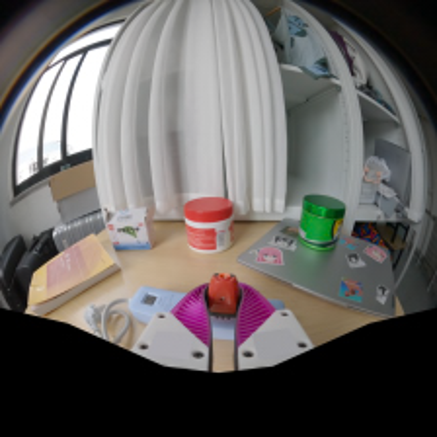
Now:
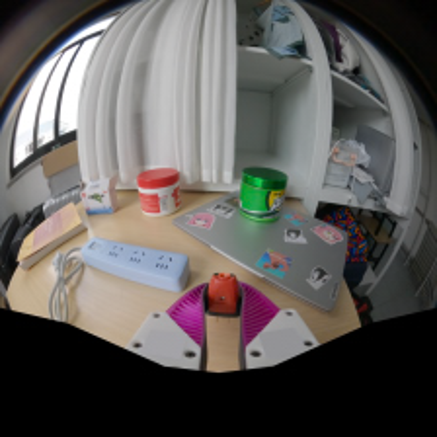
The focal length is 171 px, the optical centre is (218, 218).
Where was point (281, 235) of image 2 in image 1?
[345, 261]
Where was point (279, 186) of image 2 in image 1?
[340, 214]
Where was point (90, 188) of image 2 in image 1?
[119, 219]
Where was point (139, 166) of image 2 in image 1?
[177, 194]
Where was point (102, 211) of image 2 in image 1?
[136, 247]
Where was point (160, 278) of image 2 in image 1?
hidden
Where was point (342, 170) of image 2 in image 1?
[370, 188]
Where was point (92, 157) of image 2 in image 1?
[117, 181]
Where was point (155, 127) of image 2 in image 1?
[194, 150]
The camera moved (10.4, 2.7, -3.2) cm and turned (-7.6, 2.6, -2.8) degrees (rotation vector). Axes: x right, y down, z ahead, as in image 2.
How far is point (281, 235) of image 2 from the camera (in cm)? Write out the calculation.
Same point in image 1: (345, 261)
Lens distortion: too large to triangulate
Depth: about 28.9 cm
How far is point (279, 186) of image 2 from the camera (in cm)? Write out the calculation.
Same point in image 1: (340, 214)
Lens distortion: too large to triangulate
Depth: about 28.8 cm
